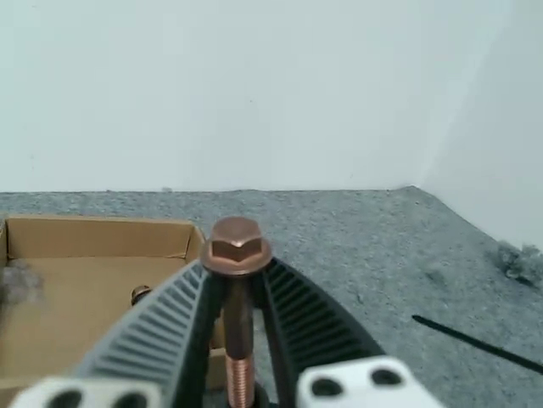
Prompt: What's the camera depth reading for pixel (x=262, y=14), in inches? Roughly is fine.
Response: About 16 in.

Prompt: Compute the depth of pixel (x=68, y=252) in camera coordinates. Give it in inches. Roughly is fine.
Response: About 13 in.

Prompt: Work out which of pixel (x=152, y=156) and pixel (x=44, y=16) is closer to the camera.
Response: Pixel (x=44, y=16).

